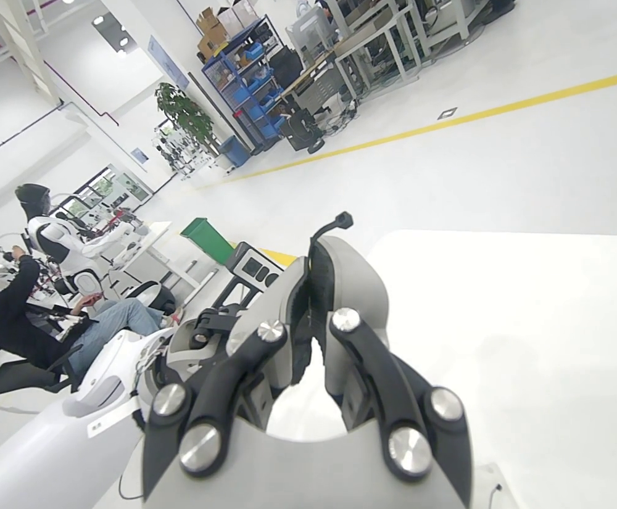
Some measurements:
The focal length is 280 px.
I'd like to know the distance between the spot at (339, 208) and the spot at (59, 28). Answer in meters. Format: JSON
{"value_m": 6.96}
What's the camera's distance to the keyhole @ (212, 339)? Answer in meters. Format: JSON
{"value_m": null}
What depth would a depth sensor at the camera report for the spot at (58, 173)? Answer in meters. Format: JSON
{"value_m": 5.51}
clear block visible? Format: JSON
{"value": false}
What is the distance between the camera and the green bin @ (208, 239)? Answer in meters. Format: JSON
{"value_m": 2.52}
